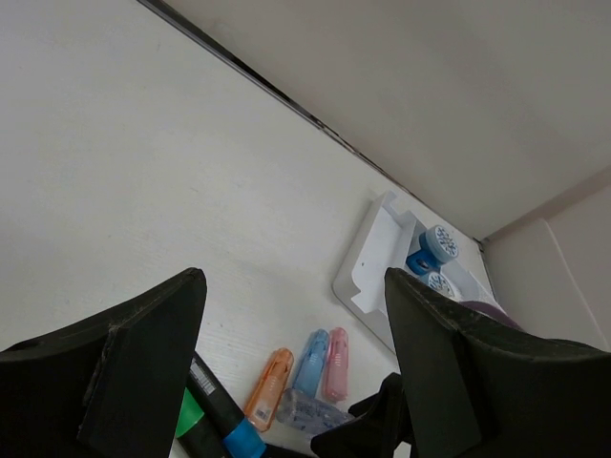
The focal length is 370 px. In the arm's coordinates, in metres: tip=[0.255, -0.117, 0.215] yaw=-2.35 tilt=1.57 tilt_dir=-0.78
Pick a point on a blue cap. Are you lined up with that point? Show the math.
Blue cap: pixel (242, 443)
Going straight down, the gripper lands at: (127, 395)
Error right in the image: about 0.097 m
Error up in the image: about -0.023 m
Image right, in the arm's axes = (cos(yaw), sin(yaw)) = (cos(-2.35), sin(-2.35)) = (-0.703, -0.711)
Image up, in the arm's axes = (-sin(yaw), cos(yaw)) = (0.711, -0.703)
Move = error right * image right + error up * image up = 0.097 * (-0.703, -0.711) + (-0.023) * (0.711, -0.703) = (-0.085, -0.053) m
Goal = tip + move = (0.255, -0.117) + (-0.085, -0.053) = (0.170, -0.170) m
Length of the move = sqrt((-0.085)^2 + (-0.053)^2) = 0.100 m
Lined up (within 0.02 m)? 0.100 >= 0.02, so no
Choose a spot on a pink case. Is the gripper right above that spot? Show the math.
Pink case: pixel (336, 376)
Going straight down, the gripper lands at: (127, 395)
Error right in the image: about 0.207 m
Error up in the image: about 0.054 m
Image right, in the arm's axes = (cos(yaw), sin(yaw)) = (cos(-2.35), sin(-2.35)) = (-0.703, -0.711)
Image up, in the arm's axes = (-sin(yaw), cos(yaw)) = (0.711, -0.703)
Move = error right * image right + error up * image up = 0.207 * (-0.703, -0.711) + 0.054 * (0.711, -0.703) = (-0.107, -0.185) m
Goal = tip + move = (0.255, -0.117) + (-0.107, -0.185) = (0.148, -0.302) m
Length of the move = sqrt((-0.107)^2 + (-0.185)^2) = 0.214 m
Lined up (within 0.02 m)? 0.214 >= 0.02, so no
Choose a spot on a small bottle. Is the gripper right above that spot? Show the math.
Small bottle: pixel (302, 412)
Going straight down, the gripper lands at: (127, 395)
Error right in the image: about 0.158 m
Error up in the image: about 0.009 m (as if seen from straight overhead; perspective puts the point's pixel below the landing spot)
Image right, in the arm's axes = (cos(yaw), sin(yaw)) = (cos(-2.35), sin(-2.35)) = (-0.703, -0.711)
Image up, in the arm's axes = (-sin(yaw), cos(yaw)) = (0.711, -0.703)
Move = error right * image right + error up * image up = 0.158 * (-0.703, -0.711) + 0.009 * (0.711, -0.703) = (-0.105, -0.119) m
Goal = tip + move = (0.255, -0.117) + (-0.105, -0.119) = (0.150, -0.236) m
Length of the move = sqrt((-0.105)^2 + (-0.119)^2) = 0.159 m
Lined up (within 0.02 m)? 0.159 >= 0.02, so no
